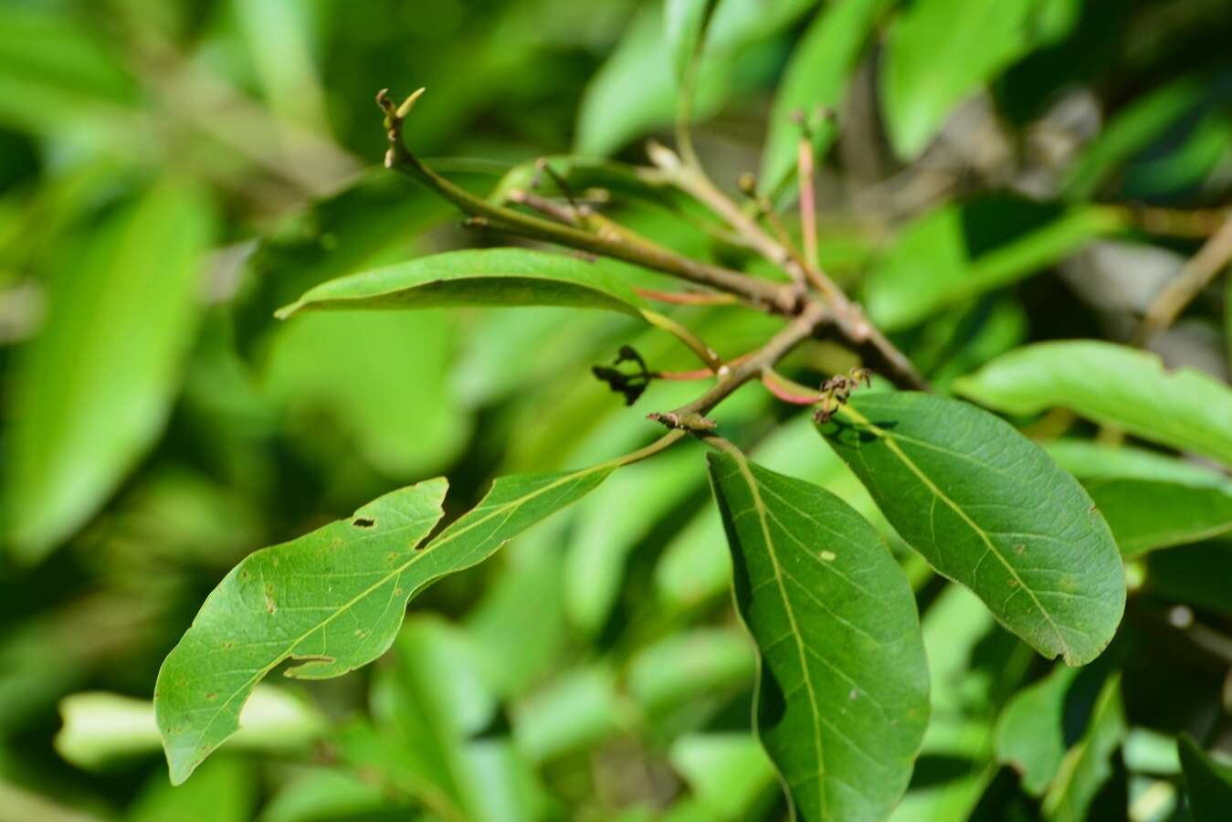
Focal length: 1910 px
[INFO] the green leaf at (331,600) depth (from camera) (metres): 0.276
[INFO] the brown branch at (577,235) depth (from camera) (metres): 0.307
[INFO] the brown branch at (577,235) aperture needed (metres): 0.003
